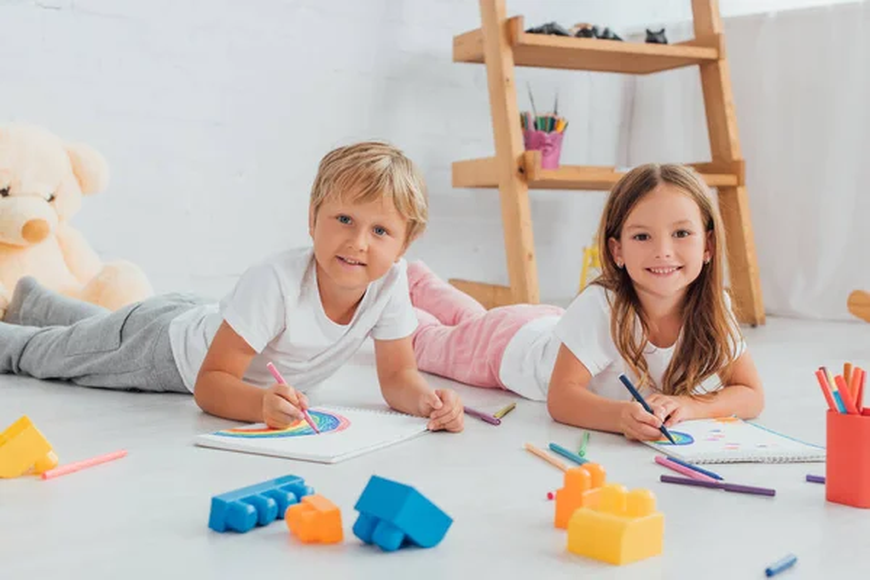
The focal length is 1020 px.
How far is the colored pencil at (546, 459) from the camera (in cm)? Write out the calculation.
Edges: (524, 444), (567, 469)
Actual size across the line of sight: about 5.2 cm
Size in pixels = sqrt((567 - 524)^2 + (469 - 444)^2) = 50 px
Depth = focal length * actual size / size in pixels = 1020 * 5.2 / 50 = 106.1 cm
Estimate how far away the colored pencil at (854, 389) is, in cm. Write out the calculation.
Edges: (855, 367), (851, 413)
Actual size across the line of sight: about 4.2 cm
Size in pixels = sqrt((855 - 851)^2 + (413 - 367)^2) = 46 px
Depth = focal length * actual size / size in pixels = 1020 * 4.2 / 46 = 93.1 cm
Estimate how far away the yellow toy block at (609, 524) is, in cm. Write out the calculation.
Edges: (566, 528), (663, 528)
Actual size across the line of sight: about 7.3 cm
Size in pixels = 663 - 566 = 97 px
Depth = focal length * actual size / size in pixels = 1020 * 7.3 / 97 = 76.8 cm
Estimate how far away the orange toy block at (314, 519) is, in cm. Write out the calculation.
Edges: (284, 519), (342, 519)
Actual size across the line of sight: about 4.3 cm
Size in pixels = 342 - 284 = 58 px
Depth = focal length * actual size / size in pixels = 1020 * 4.3 / 58 = 75.6 cm
